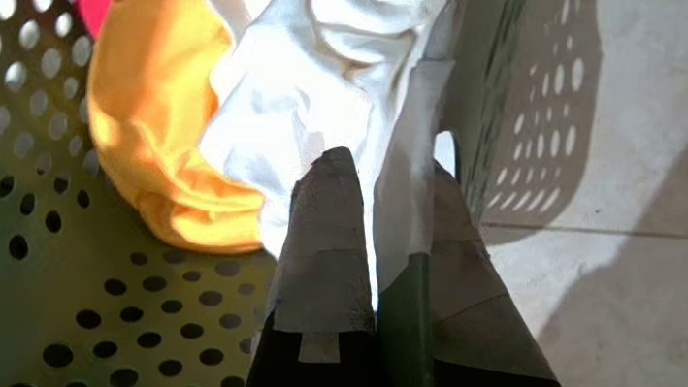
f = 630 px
Please report the distance between the lens and the point at (x=63, y=239).
Answer: about 339 millimeters
distance the point at (x=133, y=282) and the point at (x=203, y=381)
Answer: about 86 millimeters
Of the two, the point at (x=564, y=204) and the point at (x=39, y=275), which one is farther back?
Answer: the point at (x=564, y=204)
Which is the far one, the point at (x=203, y=381) or the point at (x=143, y=255)?
Answer: the point at (x=143, y=255)
How far is the point at (x=196, y=96) from me, looking through this camera?
Answer: about 367 millimeters
